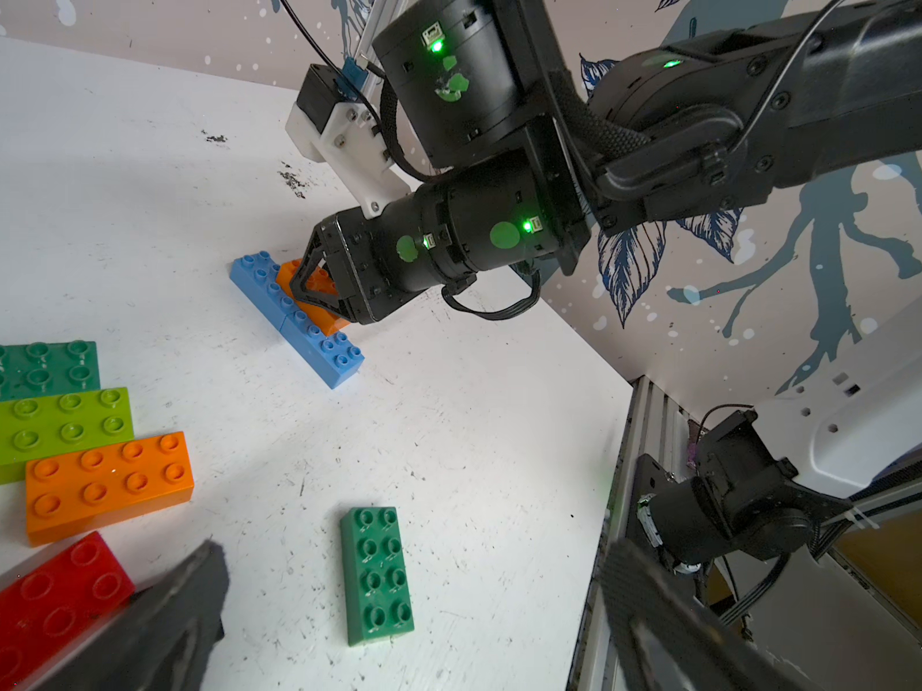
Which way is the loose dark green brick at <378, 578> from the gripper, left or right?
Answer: Left.
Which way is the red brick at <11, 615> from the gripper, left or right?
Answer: Left.
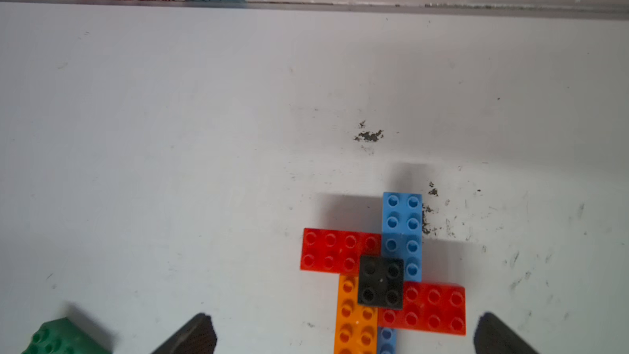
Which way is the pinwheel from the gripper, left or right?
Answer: Right.
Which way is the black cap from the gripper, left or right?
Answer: Right.
